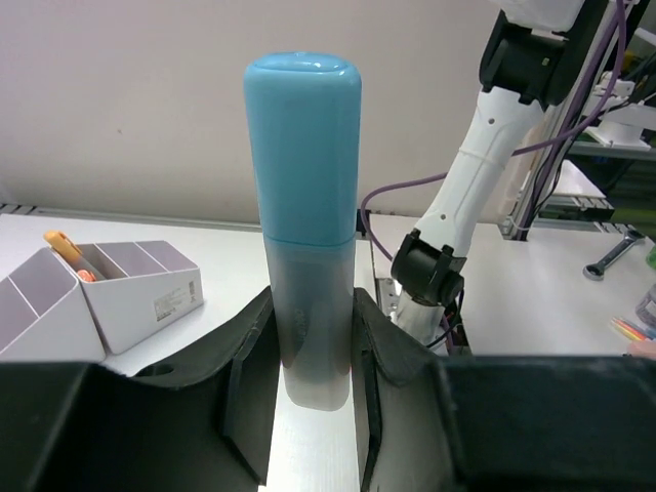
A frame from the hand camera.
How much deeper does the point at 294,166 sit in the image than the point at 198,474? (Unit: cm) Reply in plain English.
About 3 centimeters further away.

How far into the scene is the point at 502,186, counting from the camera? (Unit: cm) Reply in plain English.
80 centimeters.

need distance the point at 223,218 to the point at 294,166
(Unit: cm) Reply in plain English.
approx 79 centimeters

